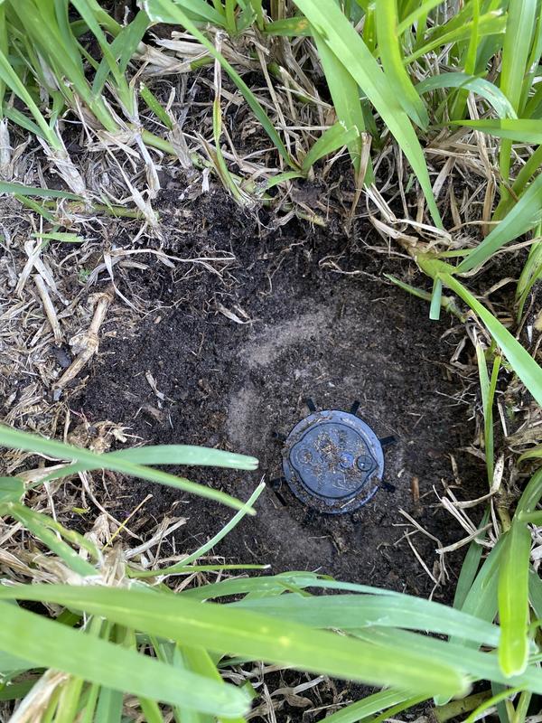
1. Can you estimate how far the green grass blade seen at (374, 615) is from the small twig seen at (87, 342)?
approximately 21.8 cm
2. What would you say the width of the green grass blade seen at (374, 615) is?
approximately 1.1 cm
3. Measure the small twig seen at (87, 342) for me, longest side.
approximately 5.9 cm
